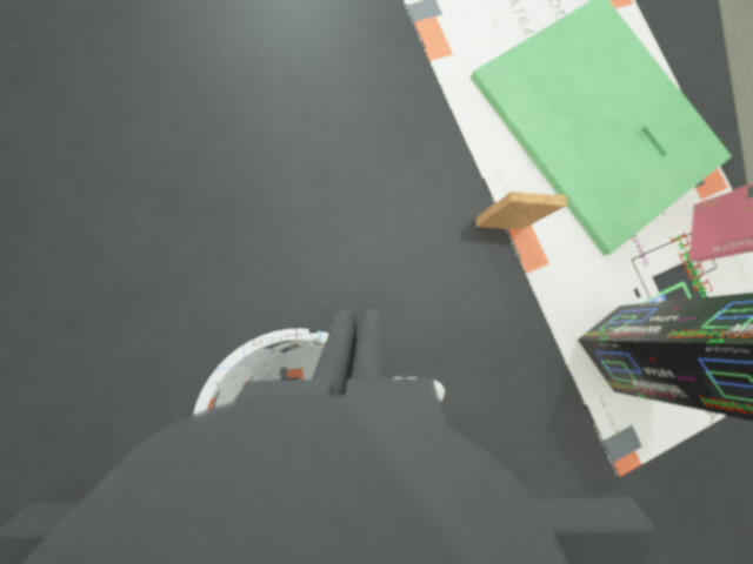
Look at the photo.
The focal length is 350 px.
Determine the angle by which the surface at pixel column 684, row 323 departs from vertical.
0 deg.
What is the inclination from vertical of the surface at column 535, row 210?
0 deg.
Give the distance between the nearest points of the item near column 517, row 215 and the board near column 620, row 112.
45mm.
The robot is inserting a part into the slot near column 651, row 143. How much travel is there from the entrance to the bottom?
5mm.
